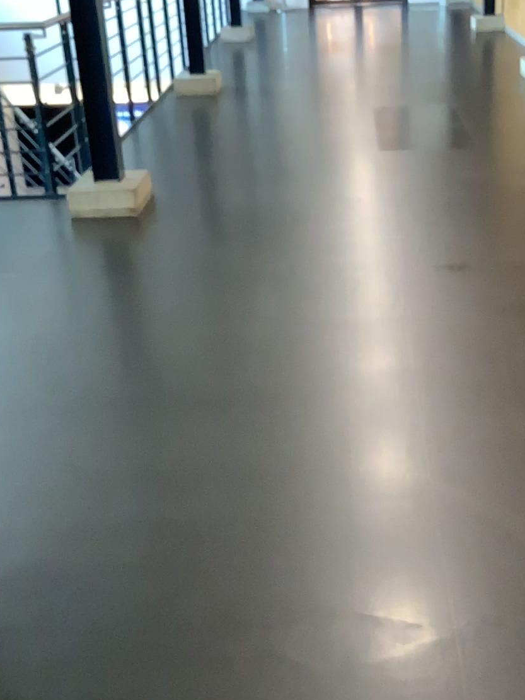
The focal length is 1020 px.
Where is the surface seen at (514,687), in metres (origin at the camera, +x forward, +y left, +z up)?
(2.11, -0.53, -0.71)

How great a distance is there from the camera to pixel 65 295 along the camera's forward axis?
15.1 ft

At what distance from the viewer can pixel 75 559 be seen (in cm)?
268

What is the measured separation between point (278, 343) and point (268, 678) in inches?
75.1

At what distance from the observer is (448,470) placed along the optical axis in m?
2.97

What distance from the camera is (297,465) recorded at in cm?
307

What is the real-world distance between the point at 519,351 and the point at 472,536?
4.09ft

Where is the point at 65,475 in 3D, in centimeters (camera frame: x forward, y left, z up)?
(312, 59, -38)

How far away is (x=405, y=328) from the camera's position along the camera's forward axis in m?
4.00

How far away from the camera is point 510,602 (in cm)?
238

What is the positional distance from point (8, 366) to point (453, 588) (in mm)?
2112

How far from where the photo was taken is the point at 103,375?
3.78 metres

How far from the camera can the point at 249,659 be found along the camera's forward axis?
2261 mm

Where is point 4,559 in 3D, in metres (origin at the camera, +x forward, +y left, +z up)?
(2.71, 0.68, -0.55)

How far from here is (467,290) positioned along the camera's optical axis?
434 centimetres
